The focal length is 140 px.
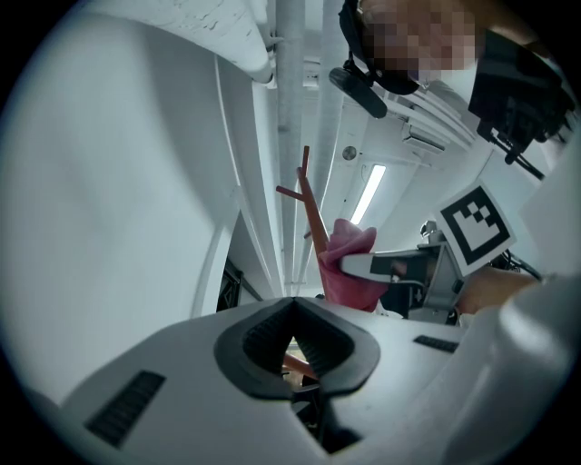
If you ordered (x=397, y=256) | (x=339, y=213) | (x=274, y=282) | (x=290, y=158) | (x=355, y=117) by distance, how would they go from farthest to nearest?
(x=339, y=213)
(x=274, y=282)
(x=355, y=117)
(x=290, y=158)
(x=397, y=256)

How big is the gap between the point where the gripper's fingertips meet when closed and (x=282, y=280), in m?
2.35

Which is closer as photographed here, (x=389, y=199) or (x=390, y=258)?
(x=390, y=258)

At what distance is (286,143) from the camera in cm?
61.5

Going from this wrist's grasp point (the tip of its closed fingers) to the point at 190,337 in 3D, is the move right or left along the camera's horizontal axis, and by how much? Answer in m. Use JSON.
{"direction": "left", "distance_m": 0.054}

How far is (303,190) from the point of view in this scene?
390mm

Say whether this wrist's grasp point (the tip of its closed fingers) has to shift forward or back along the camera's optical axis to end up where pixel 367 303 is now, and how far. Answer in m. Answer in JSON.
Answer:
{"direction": "forward", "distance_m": 0.033}

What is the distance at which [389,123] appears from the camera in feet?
4.35

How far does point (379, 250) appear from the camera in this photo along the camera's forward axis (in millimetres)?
3438

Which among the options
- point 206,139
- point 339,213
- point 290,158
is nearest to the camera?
point 206,139

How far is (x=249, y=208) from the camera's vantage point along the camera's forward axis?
1.02 meters

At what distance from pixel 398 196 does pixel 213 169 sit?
315.1cm

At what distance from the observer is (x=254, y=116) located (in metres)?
0.55

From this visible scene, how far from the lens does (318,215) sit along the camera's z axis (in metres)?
0.32

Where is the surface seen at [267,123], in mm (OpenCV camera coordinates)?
(-151, -693, 752)

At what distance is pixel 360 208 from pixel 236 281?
81.87 inches

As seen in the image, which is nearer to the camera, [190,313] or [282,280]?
[190,313]

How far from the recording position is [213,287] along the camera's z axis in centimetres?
41.8

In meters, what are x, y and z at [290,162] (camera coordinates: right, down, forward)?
(-0.003, -0.371, 0.695)

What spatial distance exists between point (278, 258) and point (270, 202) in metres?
0.87

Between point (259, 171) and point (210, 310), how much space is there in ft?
2.48

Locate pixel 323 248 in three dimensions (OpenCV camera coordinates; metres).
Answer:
(0.063, 0.034, 0.255)

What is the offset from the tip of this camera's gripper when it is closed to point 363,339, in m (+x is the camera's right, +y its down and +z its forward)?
(0.025, -0.004, -0.062)

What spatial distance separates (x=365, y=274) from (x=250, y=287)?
1948mm

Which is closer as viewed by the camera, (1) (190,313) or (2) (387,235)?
(1) (190,313)

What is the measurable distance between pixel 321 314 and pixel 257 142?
0.81 m

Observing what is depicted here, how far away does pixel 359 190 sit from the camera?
2.24 metres
